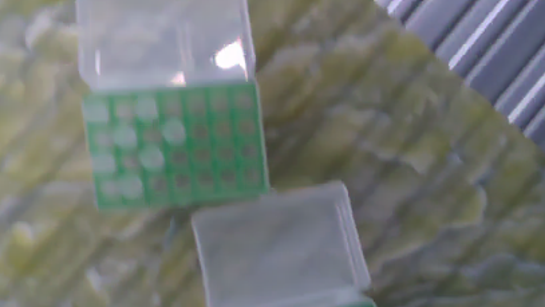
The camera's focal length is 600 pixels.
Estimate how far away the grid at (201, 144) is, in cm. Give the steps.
Actual size ≈ 12.0 cm
Endpoints: (90, 153), (263, 140)
Size in pixels = sqrt((263 - 90)^2 + (153 - 140)^2) = 173 px
Distance from the camera = focal length * actual size / size in pixels = 600 * 12.0 / 173 = 41.6 cm
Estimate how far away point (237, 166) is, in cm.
43.7
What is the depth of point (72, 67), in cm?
54.8
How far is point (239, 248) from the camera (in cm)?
57.1
